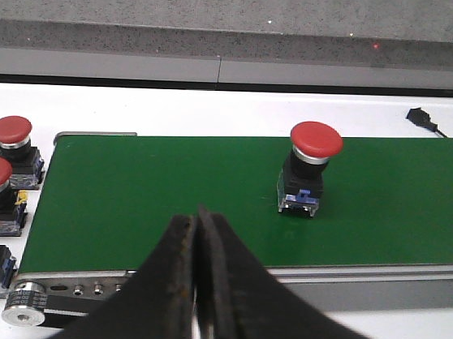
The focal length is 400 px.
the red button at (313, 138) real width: 3.7 centimetres
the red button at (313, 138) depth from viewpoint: 29.4 centimetres
